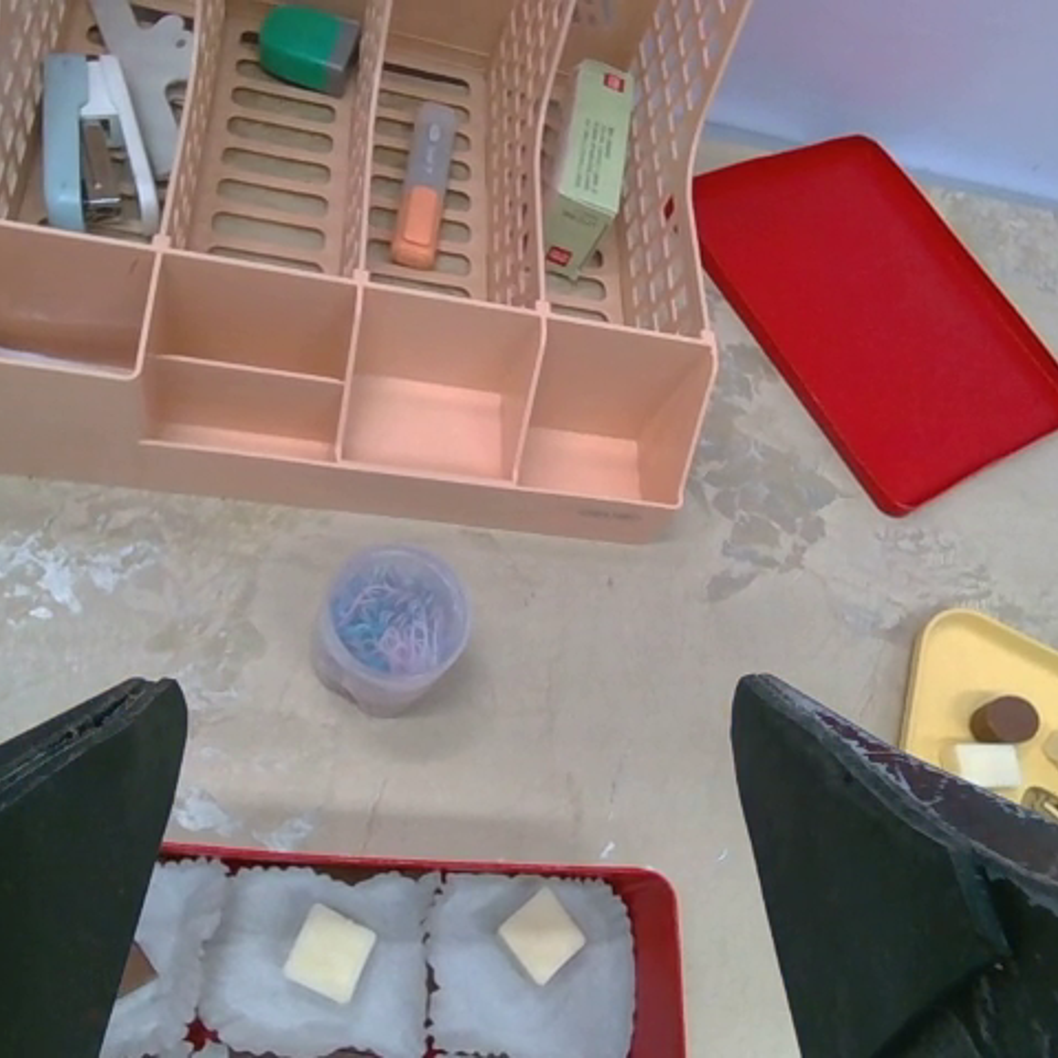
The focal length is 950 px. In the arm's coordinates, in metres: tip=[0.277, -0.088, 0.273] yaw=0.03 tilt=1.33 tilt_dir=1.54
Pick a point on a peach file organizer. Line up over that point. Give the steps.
Peach file organizer: at (272, 369)
Going straight down, the gripper lands at: (306, 900)
Offset right in the image ~ -0.040 m
Offset up in the image ~ 0.221 m
Image right, in the arm's axes = (cos(yaw), sin(yaw)) = (cos(0.03), sin(0.03)) = (1.000, 0.030)
Image up, in the arm's axes = (-sin(yaw), cos(yaw)) = (-0.030, 1.000)
Move = offset right * image right + offset up * image up = -0.040 * (1.000, 0.030) + 0.221 * (-0.030, 1.000) = (-0.047, 0.220) m
New position = tip + move = (0.277, -0.088) + (-0.047, 0.220) = (0.230, 0.132) m
Length of the move = sqrt((-0.047)**2 + 0.220**2) = 0.225 m
Lined up to begin with (within 0.02 m)? 0.225 >= 0.02, so no
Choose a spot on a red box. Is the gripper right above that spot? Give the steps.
Red box: at (642, 887)
Going straight down, the gripper lands at: (306, 900)
Offset right in the image ~ 0.126 m
Offset up in the image ~ 0.008 m
Image right, in the arm's axes = (cos(yaw), sin(yaw)) = (cos(0.03), sin(0.03)) = (1.000, 0.030)
Image up, in the arm's axes = (-sin(yaw), cos(yaw)) = (-0.030, 1.000)
Move = offset right * image right + offset up * image up = 0.126 * (1.000, 0.030) + 0.008 * (-0.030, 1.000) = (0.126, 0.012) m
New position = tip + move = (0.277, -0.088) + (0.126, 0.012) = (0.403, -0.076) m
Length of the move = sqrt(0.126**2 + 0.012**2) = 0.127 m
Lined up (within 0.02 m)? 0.127 >= 0.02, so no
